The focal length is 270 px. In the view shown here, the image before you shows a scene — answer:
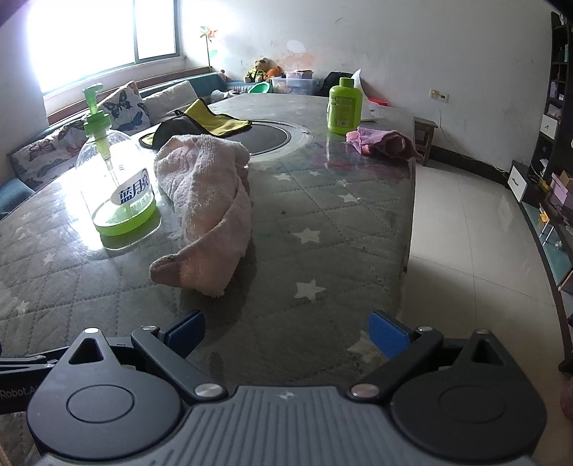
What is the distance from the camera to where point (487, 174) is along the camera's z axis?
1974mm

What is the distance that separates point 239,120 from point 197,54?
2955 millimetres

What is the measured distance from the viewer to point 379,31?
5.446 feet

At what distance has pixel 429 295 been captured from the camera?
1017mm

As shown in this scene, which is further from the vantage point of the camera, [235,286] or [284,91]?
[284,91]

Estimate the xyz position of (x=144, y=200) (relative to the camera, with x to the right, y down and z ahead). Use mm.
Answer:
(-155, -52, 259)

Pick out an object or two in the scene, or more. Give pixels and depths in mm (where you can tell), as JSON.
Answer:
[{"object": "pale pink towel", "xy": [206, 204], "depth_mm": 188}, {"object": "small green bottle", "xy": [344, 106], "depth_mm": 463}, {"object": "purple rag", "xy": [383, 140], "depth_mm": 387}, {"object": "clear pump bottle", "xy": [116, 179]}, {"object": "table", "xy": [340, 222], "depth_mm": 270}]

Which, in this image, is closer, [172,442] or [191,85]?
[172,442]

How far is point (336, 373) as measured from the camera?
0.494 ft

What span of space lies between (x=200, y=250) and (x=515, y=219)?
2.302 m

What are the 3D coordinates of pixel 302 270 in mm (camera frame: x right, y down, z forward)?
(13, 18, 218)

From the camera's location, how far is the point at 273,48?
2.172 metres

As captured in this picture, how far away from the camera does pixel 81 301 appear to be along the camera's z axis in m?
0.184

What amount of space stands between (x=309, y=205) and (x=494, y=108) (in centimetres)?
253.0

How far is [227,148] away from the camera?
230mm

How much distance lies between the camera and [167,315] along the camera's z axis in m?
0.182

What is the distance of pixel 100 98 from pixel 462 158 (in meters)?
3.317

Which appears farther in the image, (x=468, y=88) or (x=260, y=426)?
(x=468, y=88)
